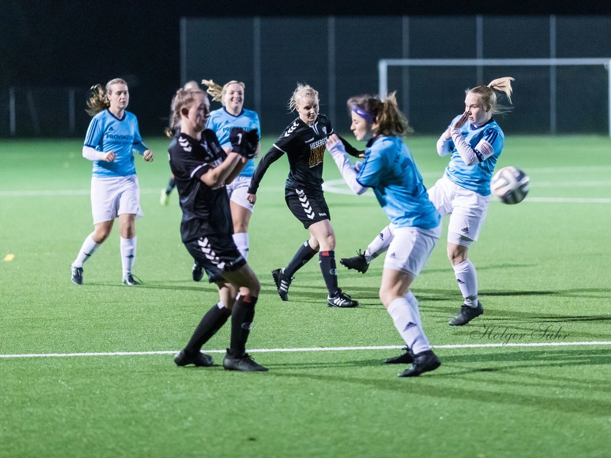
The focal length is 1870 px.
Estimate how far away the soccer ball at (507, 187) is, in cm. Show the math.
Opposite edges: (490, 185), (529, 185)
Physical size ≈ 30.1 cm
Size in pixels = 529 − 490 = 39 px
Depth = focal length × physical size / size in pixels = 1870 × 30.1 / 39 = 1443.3 cm
